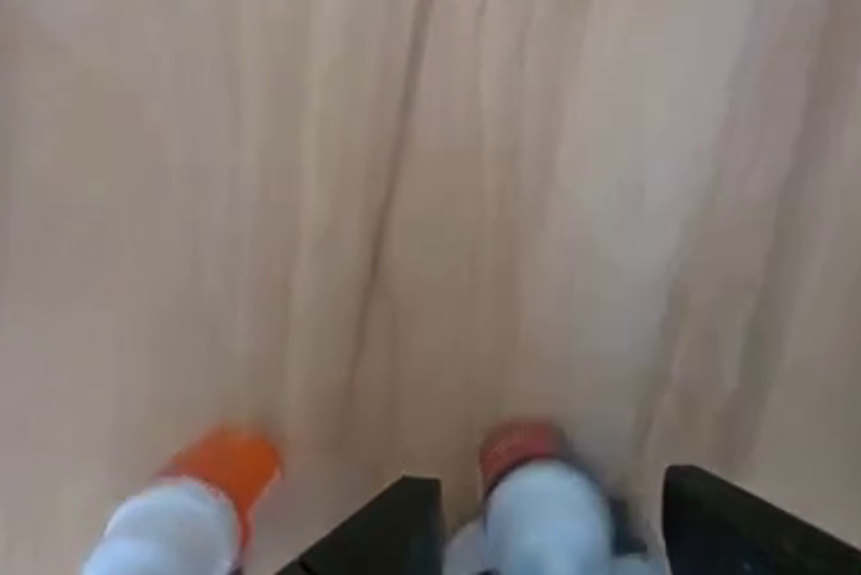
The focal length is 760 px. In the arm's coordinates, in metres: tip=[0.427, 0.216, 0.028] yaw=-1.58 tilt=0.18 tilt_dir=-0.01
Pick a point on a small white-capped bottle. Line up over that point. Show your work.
Small white-capped bottle: at (550, 527)
Where the gripper would land: (556, 493)
Error right in the picture ≈ -0.001 m
Error up in the picture ≈ -0.004 m
Picture right, in the arm's axes = (cos(yaw), sin(yaw)) = (cos(-1.58), sin(-1.58)) = (-0.009, -1.000)
Picture up, in the arm's axes = (-sin(yaw), cos(yaw)) = (1.000, -0.009)
Move = error right * picture right + error up * picture up = -0.001 * (-0.009, -1.000) + (-0.004) * (1.000, -0.009) = (-0.004, 0.001) m
Target = tip + move = (0.427, 0.216) + (-0.004, 0.001) = (0.423, 0.217) m
Distance to move = sqrt((-0.004)^2 + 0.001^2) = 0.004 m
Lined up to begin with (within 0.02 m)? 0.004 < 0.02, so yes
